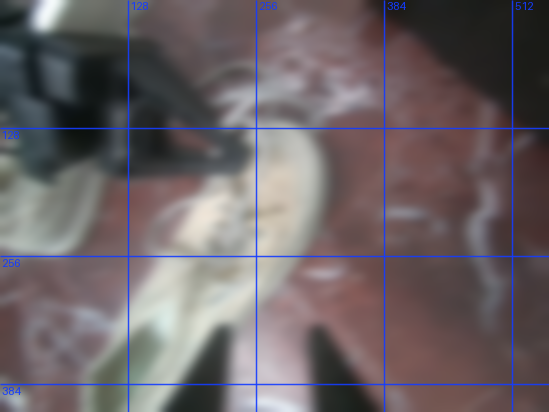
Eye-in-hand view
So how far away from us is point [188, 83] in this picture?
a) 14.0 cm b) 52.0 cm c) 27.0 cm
a
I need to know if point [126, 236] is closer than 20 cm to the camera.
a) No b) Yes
a
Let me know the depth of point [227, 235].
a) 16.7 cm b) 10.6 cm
a
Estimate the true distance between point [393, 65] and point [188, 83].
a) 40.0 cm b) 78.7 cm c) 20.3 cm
c
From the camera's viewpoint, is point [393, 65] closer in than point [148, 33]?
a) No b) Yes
b
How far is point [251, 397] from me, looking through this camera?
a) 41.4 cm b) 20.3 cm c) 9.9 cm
b
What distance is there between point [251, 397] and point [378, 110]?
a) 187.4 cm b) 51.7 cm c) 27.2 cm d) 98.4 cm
c
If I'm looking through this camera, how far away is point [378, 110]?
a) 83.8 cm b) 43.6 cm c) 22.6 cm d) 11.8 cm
c
